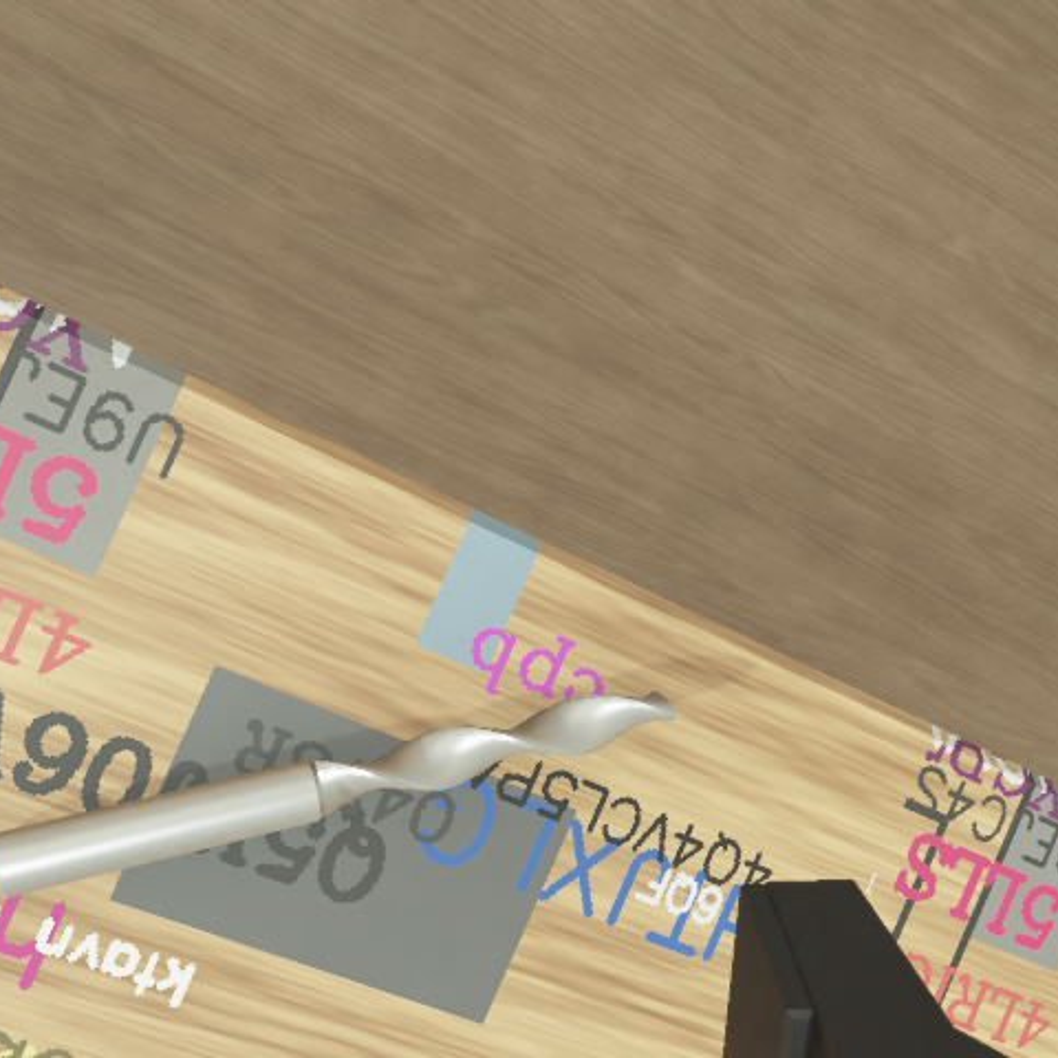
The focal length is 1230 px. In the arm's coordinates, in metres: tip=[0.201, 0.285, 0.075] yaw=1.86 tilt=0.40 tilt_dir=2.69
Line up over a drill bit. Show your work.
Drill bit: at (294, 794)
Spot straight below the gripper: (249, 801)
Offset right in the image ≈ 0.005 m
Offset up in the image ≈ 0.000 m
Image right, in the arm's axes = (cos(yaw), sin(yaw)) = (cos(1.86), sin(1.86)) = (-0.285, 0.958)
Image up, in the arm's axes = (-sin(yaw), cos(yaw)) = (-0.958, -0.285)
Move = offset right × image right + offset up × image up = 0.005 × (-0.285, 0.958) + 0.000 × (-0.958, -0.285) = (-0.001, 0.005) m
Target = tip + move = (0.201, 0.285) + (-0.001, 0.005) = (0.200, 0.290) m
Length of the move = √((-0.001)² + 0.005²) = 0.005 m
Lined up before moving (within 0.02 m)? 0.005 < 0.02, so yes
